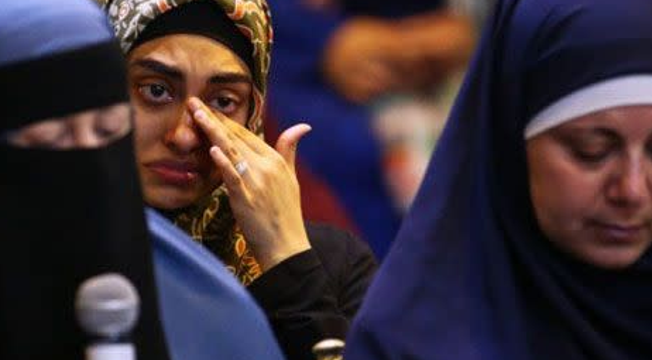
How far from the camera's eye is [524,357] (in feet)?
24.6

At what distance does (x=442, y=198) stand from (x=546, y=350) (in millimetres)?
302

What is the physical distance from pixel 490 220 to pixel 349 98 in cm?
636

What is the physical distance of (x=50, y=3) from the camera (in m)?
7.13

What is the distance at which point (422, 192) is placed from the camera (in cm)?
772

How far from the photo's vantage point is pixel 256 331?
24.6 ft

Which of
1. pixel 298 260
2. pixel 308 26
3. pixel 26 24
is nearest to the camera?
pixel 26 24

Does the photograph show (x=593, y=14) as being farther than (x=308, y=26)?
No

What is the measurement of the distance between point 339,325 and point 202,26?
639mm

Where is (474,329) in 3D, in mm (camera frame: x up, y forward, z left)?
(-241, 7562, -240)

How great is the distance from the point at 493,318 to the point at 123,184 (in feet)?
2.68

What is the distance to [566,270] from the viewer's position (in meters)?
7.68

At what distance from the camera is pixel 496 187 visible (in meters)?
7.68

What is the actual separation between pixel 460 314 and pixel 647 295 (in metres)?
0.36

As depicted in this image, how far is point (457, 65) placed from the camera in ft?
46.7

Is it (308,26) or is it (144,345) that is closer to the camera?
(144,345)

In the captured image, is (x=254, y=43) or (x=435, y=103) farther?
(x=435, y=103)

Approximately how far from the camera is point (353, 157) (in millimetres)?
13858

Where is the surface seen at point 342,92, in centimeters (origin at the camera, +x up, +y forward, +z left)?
(26, 1397, -5)

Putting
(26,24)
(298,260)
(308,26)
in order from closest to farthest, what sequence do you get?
(26,24) < (298,260) < (308,26)

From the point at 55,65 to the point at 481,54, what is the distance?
0.98 meters

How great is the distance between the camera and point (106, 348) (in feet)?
21.7

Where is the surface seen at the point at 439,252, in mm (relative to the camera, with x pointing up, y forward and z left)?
(-117, 7598, -184)
